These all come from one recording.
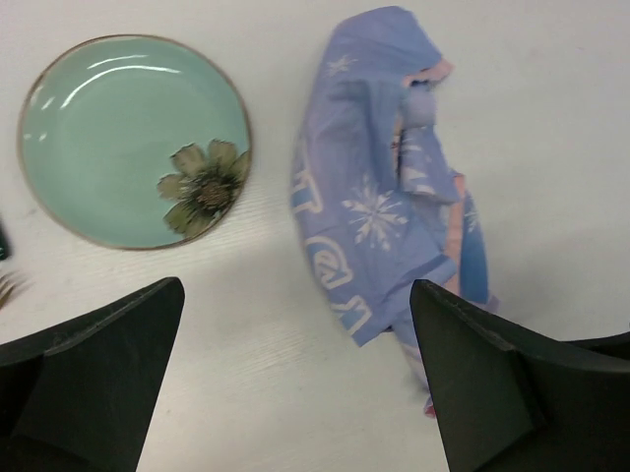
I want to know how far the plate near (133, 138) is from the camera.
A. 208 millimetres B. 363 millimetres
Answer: B
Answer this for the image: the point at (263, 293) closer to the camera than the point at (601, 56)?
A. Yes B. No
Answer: A
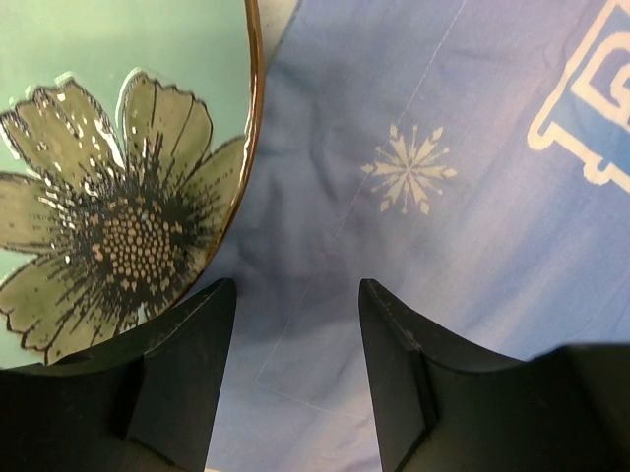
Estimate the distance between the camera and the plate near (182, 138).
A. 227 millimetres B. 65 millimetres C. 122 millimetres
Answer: C
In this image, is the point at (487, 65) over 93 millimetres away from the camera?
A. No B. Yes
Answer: B
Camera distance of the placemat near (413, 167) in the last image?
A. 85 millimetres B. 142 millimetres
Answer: B
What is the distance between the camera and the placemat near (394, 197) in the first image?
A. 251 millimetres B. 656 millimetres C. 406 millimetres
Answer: C
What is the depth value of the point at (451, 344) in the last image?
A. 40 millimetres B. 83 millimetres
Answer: B
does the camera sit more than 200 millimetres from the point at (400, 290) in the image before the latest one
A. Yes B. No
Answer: A
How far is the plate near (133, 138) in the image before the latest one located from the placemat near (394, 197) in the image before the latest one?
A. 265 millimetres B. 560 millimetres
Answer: A
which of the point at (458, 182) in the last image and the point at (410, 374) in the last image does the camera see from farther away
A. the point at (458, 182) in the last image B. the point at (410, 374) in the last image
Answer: A
